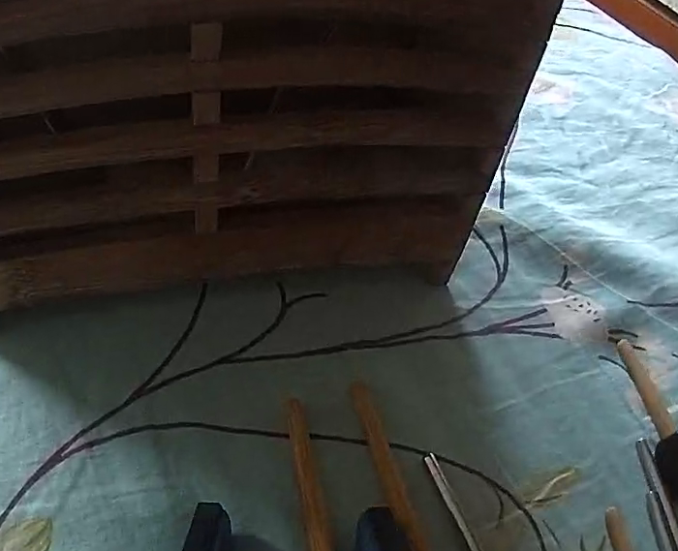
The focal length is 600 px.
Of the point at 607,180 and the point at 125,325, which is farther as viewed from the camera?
the point at 607,180

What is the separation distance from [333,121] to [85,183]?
56mm

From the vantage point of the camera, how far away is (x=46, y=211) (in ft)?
0.403

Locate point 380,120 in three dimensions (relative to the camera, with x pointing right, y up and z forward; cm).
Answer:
(0.9, 3.5, 13.3)

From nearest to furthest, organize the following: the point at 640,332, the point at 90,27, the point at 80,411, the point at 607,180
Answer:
the point at 90,27
the point at 80,411
the point at 640,332
the point at 607,180

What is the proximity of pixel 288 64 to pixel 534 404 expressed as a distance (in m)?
0.106

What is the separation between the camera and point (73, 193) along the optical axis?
12.4 centimetres

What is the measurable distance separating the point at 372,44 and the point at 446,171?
42 millimetres

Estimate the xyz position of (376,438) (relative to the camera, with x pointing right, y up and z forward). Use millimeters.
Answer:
(9, -38, 141)

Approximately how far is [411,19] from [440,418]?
9.4 centimetres

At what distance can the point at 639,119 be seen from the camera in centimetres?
29.7

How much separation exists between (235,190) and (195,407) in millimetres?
52

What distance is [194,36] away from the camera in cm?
10.5

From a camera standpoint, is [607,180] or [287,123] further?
[607,180]

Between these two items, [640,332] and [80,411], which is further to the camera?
[640,332]

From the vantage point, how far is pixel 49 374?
13.9cm

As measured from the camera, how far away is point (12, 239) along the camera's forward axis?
0.420 ft

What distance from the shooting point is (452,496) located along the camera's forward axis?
0.135m

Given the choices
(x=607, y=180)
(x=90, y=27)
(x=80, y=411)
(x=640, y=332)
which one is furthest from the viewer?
(x=607, y=180)

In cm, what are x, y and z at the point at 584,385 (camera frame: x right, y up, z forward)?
(7.1, -3.0, 16.4)

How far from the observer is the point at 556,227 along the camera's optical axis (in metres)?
0.212

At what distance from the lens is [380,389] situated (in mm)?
152
